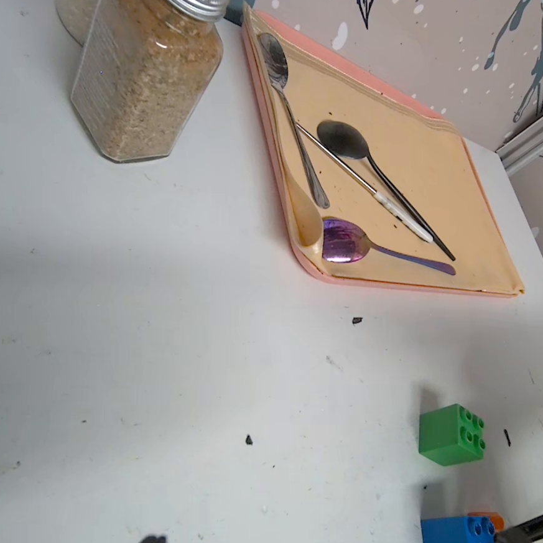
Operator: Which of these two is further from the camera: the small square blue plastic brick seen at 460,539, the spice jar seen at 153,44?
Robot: the small square blue plastic brick
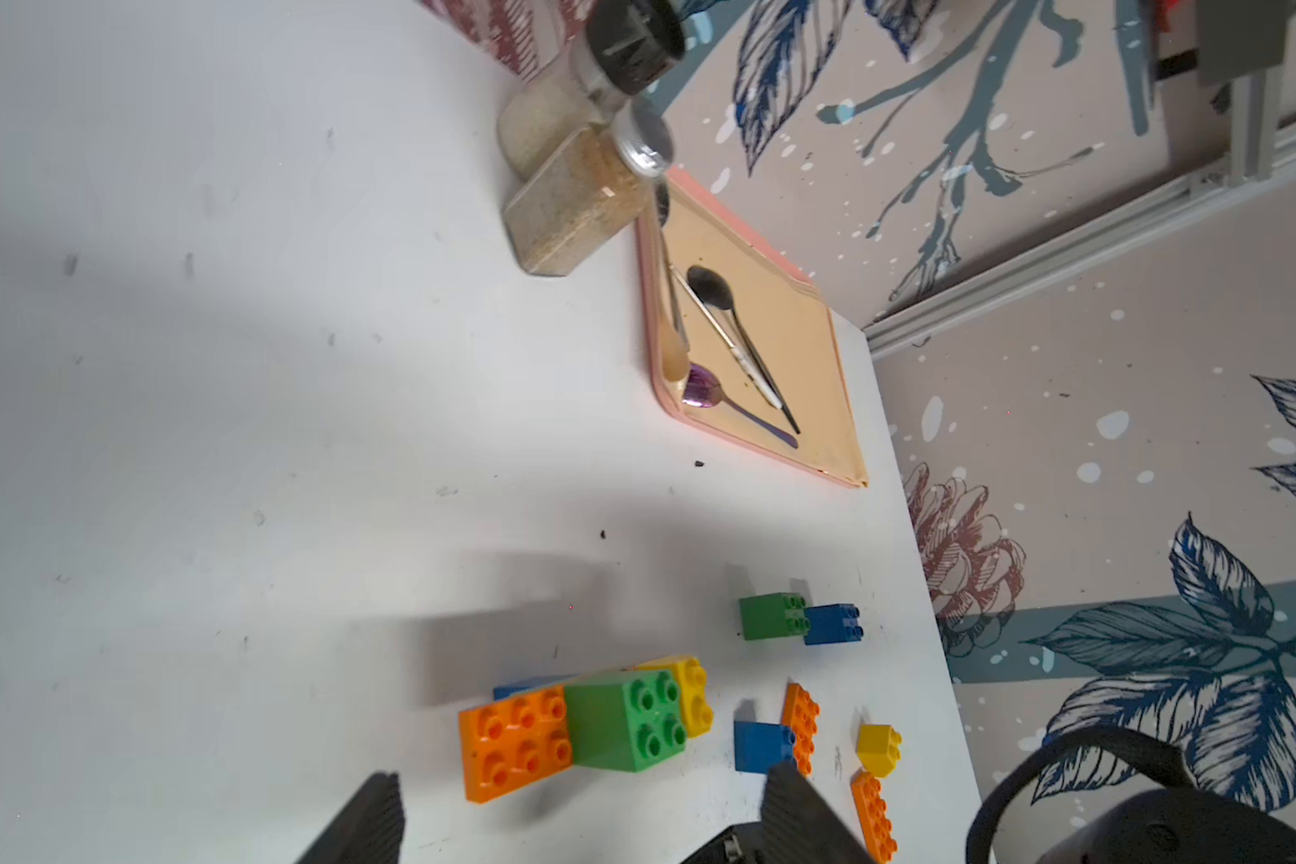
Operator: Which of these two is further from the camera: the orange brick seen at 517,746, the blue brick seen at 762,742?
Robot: the blue brick
